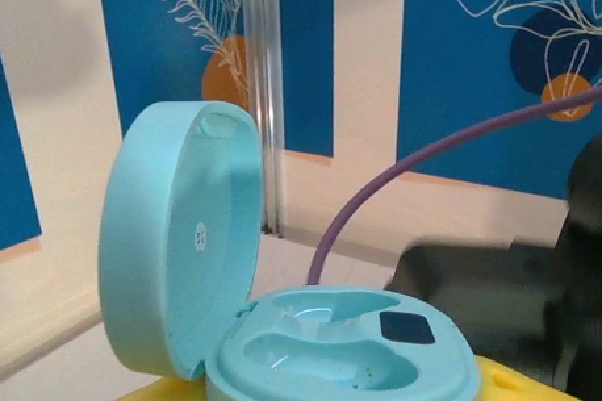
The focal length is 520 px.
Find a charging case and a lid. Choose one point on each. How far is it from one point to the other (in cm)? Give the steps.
Charging case: pixel (343, 388), depth ≈ 6.3 cm
Lid: pixel (183, 207), depth ≈ 8.0 cm
Difference in the image plane ≈ 3.3 cm
Depth difference = 8.0 − 6.3 = 1.7 cm
Distance = √(difference in the image plane² + depth difference²) = √(3.3² + 1.7²) = 3.7 cm
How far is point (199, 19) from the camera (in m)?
0.726
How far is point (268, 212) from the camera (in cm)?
92.8
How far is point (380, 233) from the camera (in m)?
0.848
